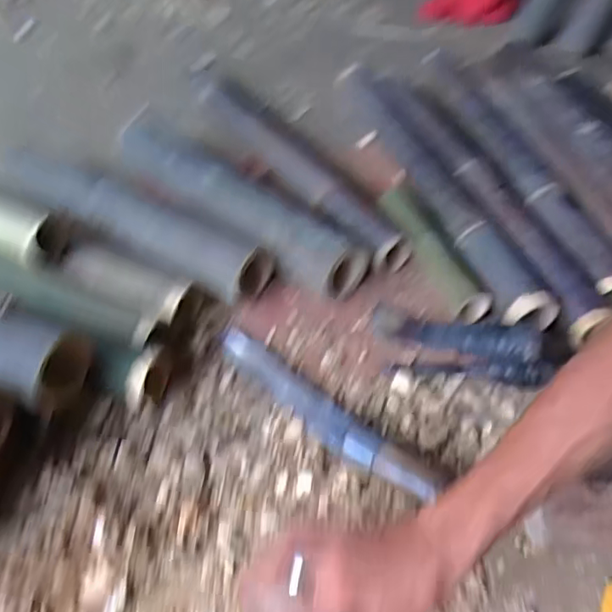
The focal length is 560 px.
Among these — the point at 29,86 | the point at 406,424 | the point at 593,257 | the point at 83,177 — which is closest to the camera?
the point at 406,424

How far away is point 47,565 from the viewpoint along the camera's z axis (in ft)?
1.594

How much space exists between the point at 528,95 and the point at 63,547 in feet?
2.765

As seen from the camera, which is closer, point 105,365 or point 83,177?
point 105,365

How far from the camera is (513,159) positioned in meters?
0.803

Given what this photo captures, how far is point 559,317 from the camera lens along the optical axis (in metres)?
0.648

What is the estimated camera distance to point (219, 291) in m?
0.693

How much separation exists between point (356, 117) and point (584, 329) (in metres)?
0.565

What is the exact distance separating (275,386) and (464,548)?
296mm

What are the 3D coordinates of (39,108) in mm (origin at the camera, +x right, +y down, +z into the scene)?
(-667, -495, 1413)

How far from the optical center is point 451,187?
0.765 meters

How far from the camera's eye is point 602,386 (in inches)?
14.06

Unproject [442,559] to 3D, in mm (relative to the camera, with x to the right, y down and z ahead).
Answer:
(88, 163, 363)

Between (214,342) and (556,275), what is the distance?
0.407 m

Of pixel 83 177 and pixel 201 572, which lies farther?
pixel 83 177

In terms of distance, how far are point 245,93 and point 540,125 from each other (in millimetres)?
524

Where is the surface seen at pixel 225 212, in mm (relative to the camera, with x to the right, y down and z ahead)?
(-104, -121, 731)

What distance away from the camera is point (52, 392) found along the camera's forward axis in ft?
1.726

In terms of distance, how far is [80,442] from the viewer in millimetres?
561

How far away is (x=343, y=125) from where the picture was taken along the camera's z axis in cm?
99.9

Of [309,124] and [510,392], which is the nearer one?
[510,392]

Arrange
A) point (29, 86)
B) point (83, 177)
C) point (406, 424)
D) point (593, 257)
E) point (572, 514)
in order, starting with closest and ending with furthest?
point (572, 514)
point (406, 424)
point (593, 257)
point (83, 177)
point (29, 86)

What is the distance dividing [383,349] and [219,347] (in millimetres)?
193
